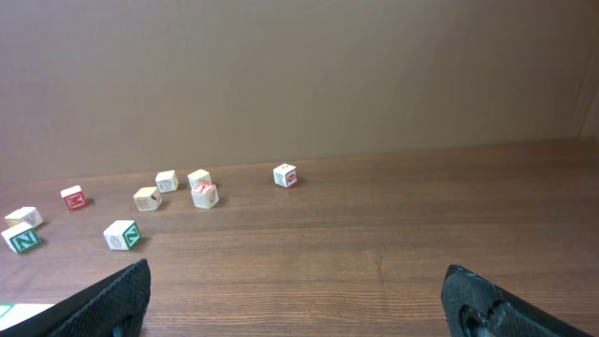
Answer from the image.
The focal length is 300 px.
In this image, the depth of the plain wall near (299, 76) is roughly 22.5 inches.
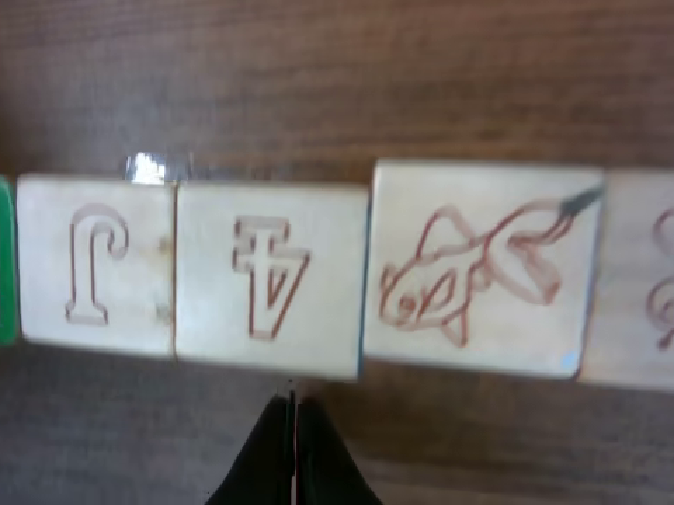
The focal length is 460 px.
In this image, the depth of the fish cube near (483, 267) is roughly 2.6 inches.
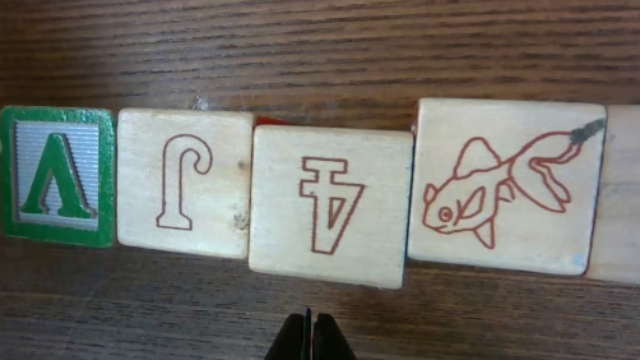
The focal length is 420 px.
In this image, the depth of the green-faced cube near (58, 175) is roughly 3.5 inches.
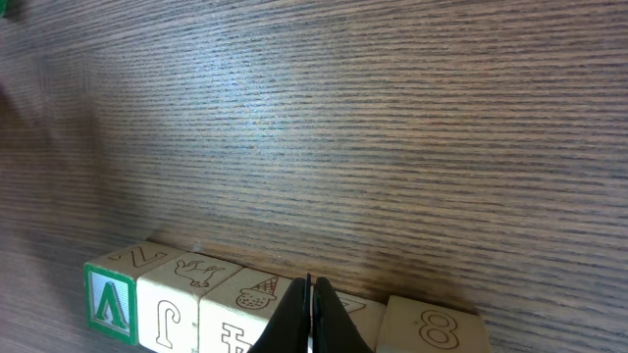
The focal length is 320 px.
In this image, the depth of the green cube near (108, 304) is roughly 5.0 inches.
